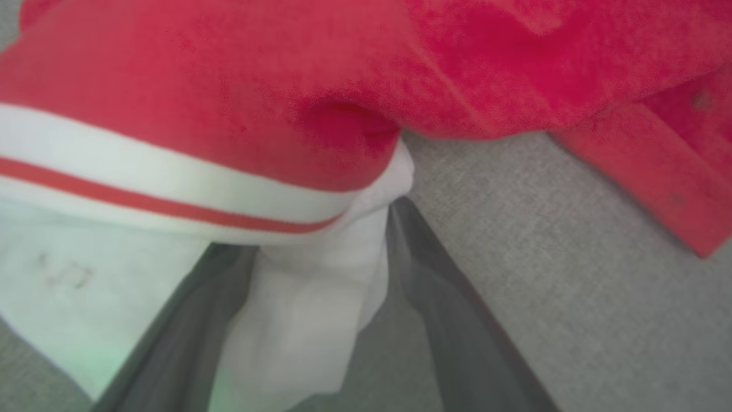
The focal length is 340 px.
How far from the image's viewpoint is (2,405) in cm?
7.7

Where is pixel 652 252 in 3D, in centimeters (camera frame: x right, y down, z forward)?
(9.1, 1.5, 11.3)

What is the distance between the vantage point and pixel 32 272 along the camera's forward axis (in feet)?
0.253

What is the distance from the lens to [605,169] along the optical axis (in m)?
0.108

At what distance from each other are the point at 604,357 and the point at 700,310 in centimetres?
4.2

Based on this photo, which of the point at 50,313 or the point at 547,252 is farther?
the point at 547,252

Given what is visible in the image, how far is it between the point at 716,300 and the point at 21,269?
0.687 feet

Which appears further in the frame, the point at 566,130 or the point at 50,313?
the point at 566,130

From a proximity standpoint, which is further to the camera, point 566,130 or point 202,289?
point 566,130

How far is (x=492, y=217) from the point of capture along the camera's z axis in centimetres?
10.2

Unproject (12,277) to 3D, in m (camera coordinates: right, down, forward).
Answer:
(-0.088, 0.018, 0.076)

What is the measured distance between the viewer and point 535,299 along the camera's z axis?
0.339 ft

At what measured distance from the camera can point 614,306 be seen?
0.358 feet

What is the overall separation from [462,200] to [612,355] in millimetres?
67

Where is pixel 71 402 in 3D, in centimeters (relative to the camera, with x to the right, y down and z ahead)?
(-7.4, 5.0, 8.0)

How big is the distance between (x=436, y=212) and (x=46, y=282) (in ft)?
0.337

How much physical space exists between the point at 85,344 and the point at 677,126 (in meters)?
0.180

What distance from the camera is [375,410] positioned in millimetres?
93

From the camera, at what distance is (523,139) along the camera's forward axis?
104 mm

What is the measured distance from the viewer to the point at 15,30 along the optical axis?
0.086 metres

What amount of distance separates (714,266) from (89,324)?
0.626 ft
